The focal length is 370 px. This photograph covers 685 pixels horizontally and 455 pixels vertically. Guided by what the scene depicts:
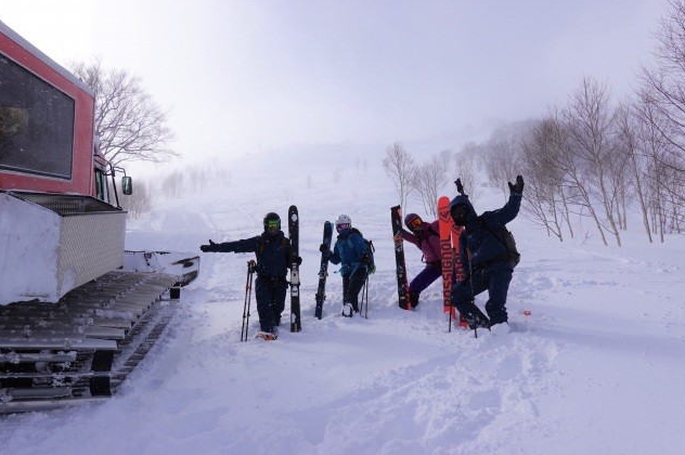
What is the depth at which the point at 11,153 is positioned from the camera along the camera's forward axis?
3.49m

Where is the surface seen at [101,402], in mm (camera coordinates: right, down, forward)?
(-2030, 1475, 3116)

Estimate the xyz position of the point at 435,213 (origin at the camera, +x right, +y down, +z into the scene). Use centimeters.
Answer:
(1097, -159, 4381)

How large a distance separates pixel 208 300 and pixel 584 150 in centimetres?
2417

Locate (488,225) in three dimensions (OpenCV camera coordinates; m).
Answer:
(1.89, -0.02, 4.81)

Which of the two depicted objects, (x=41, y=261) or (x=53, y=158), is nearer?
(x=41, y=261)

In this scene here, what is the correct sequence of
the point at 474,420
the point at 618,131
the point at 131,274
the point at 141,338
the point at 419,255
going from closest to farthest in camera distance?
the point at 474,420 < the point at 141,338 < the point at 131,274 < the point at 419,255 < the point at 618,131

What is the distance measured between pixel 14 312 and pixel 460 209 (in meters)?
4.90

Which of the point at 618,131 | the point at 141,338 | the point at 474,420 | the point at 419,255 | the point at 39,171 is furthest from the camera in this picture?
the point at 618,131

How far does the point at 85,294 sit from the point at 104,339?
1342mm

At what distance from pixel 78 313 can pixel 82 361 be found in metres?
0.75

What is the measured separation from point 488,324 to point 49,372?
4637 mm

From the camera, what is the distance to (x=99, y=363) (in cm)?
318

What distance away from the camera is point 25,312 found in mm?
3531

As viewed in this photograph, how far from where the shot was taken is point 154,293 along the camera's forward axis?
486 centimetres

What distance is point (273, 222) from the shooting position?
5.67 meters

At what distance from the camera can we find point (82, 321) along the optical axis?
3.42 metres

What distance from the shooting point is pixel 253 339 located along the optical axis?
495 cm

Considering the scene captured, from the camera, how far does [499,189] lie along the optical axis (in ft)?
194

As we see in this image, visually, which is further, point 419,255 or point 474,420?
point 419,255

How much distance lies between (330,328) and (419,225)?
2577 mm

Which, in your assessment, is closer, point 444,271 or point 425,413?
point 425,413

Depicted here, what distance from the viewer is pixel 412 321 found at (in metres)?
5.49
